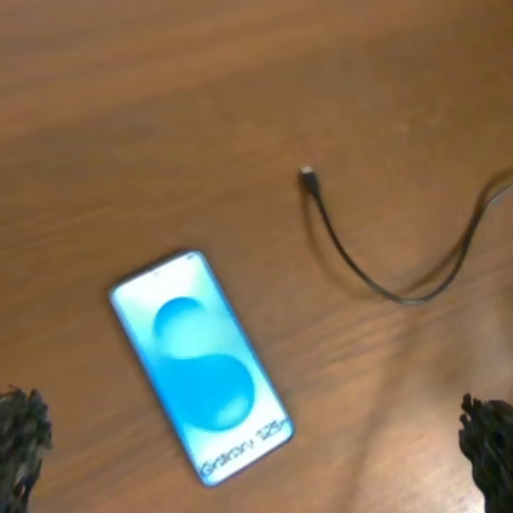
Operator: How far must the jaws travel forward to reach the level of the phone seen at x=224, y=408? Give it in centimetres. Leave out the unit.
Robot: 18.0
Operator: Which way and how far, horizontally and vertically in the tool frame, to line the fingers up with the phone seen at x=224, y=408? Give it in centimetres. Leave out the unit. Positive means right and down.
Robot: [-2.9, 17.1]
